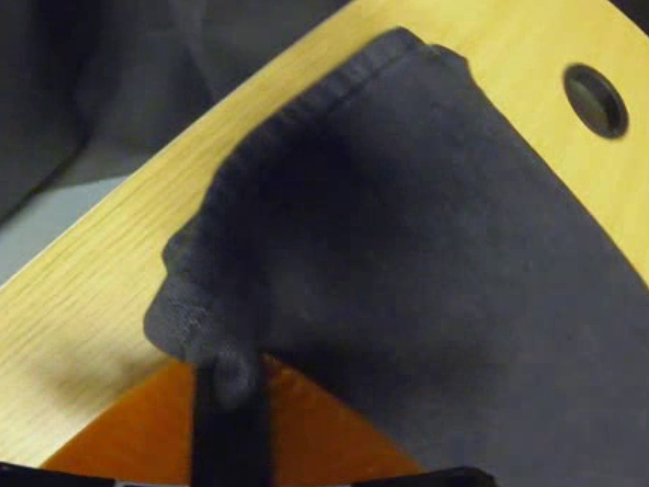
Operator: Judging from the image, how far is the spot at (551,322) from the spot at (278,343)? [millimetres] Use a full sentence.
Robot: As the crow flies, the spot at (551,322) to the spot at (278,343) is 102 millimetres.
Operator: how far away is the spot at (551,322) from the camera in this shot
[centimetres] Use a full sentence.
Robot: From the lens, the spot at (551,322) is about 15.7 centimetres away.
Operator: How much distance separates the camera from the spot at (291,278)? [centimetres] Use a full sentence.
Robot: Measured from the camera, the spot at (291,278) is 14.4 centimetres away.
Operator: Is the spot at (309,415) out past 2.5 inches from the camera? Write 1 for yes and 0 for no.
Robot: 1
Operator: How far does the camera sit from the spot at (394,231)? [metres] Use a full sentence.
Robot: From the lens, the spot at (394,231) is about 0.153 metres away.
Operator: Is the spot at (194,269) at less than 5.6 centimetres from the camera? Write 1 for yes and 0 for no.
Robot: 0
